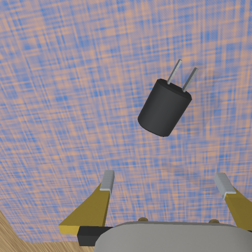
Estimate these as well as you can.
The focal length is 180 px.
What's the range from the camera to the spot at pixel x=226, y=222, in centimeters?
19.9
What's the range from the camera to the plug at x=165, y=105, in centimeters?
12.2
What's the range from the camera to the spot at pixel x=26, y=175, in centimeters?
20.2
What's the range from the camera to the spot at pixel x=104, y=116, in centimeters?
16.0
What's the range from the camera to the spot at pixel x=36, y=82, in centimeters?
15.5
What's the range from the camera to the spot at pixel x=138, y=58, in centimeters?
13.6
